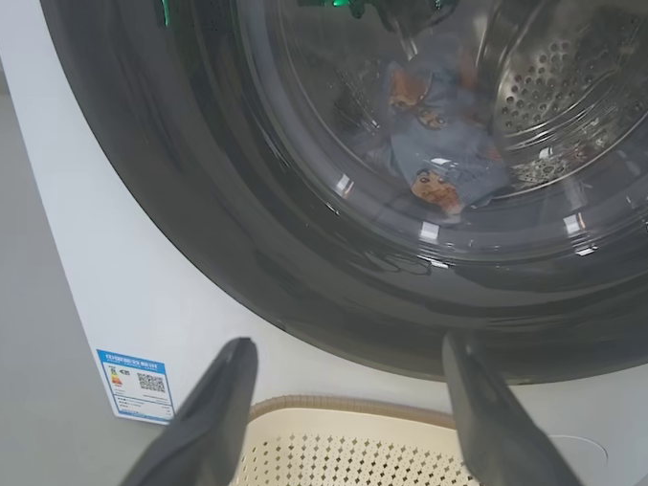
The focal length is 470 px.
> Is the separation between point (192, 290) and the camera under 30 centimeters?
nope
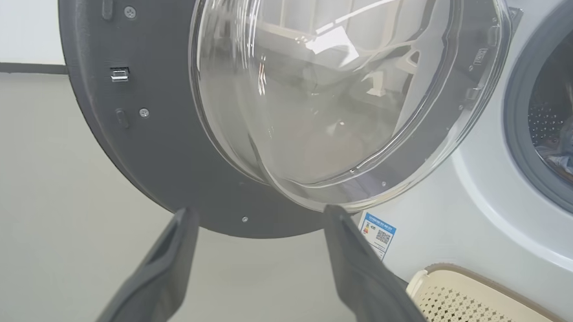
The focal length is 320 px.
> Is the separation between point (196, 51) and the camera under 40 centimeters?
yep
